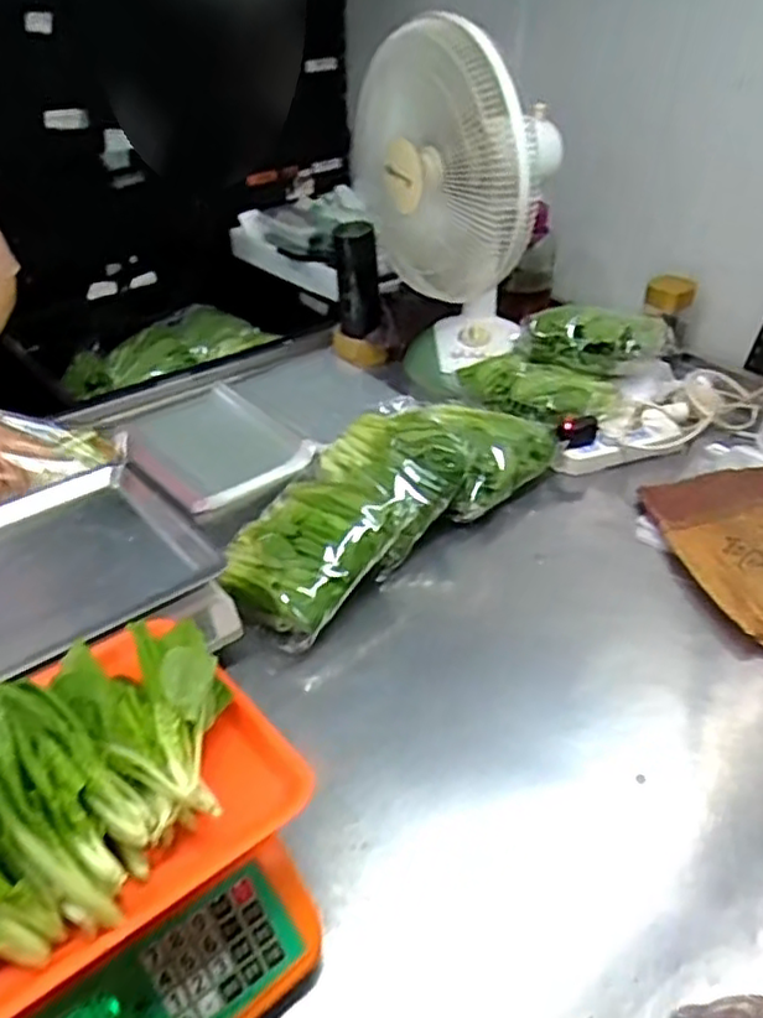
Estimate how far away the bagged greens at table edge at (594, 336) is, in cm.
112.9
